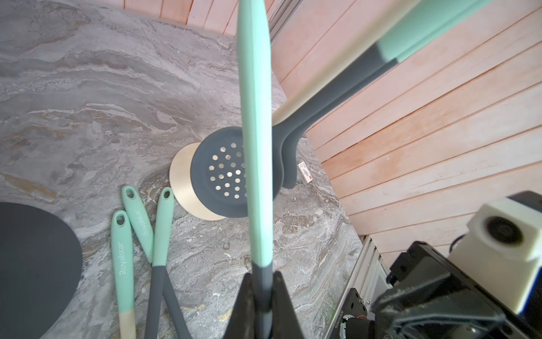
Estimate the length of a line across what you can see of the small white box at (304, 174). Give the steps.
Actual size ≈ 5.4 cm
Edge pixels: (299, 163), (308, 181)
Size in the image = √((308 − 299)² + (181 − 163)²) = 20 px
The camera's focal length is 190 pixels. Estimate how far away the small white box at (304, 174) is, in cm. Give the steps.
Distance = focal length × actual size / size in the image = 190 × 5.4 / 20 = 51.3 cm
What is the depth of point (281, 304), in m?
0.071
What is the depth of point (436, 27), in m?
0.098
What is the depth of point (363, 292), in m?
0.512
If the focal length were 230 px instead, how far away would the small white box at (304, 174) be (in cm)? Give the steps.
Distance = focal length × actual size / size in the image = 230 × 5.4 / 20 = 62.1 cm
